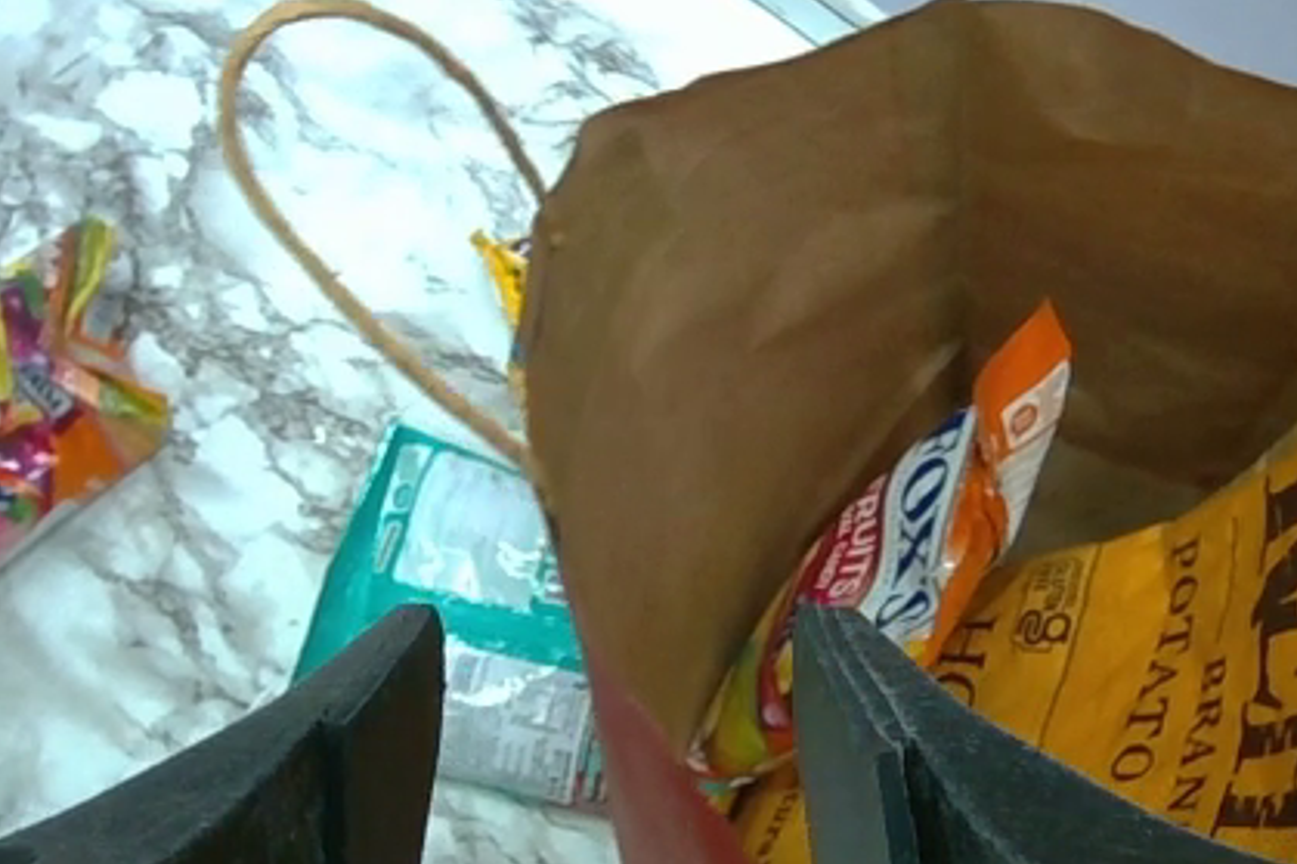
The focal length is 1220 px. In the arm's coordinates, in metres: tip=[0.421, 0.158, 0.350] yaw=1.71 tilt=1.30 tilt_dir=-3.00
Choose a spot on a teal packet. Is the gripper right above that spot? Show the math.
Teal packet: pixel (444, 531)
Going straight down, the gripper lands at: (634, 763)
Gap right in the picture: about -0.079 m
Gap up in the picture: about 0.128 m
Picture right, in the arm's axes = (cos(yaw), sin(yaw)) = (cos(1.71), sin(1.71)) = (-0.139, 0.990)
Picture up, in the arm's axes = (-sin(yaw), cos(yaw)) = (-0.990, -0.139)
Move = gap right * picture right + gap up * picture up = -0.079 * (-0.139, 0.990) + 0.128 * (-0.990, -0.139) = (-0.116, -0.096) m
Goal = tip + move = (0.421, 0.158) + (-0.116, -0.096) = (0.305, 0.062) m
Length of the move = sqrt((-0.116)^2 + (-0.096)^2) = 0.151 m
Lined up (within 0.02 m)? 0.151 >= 0.02, so no
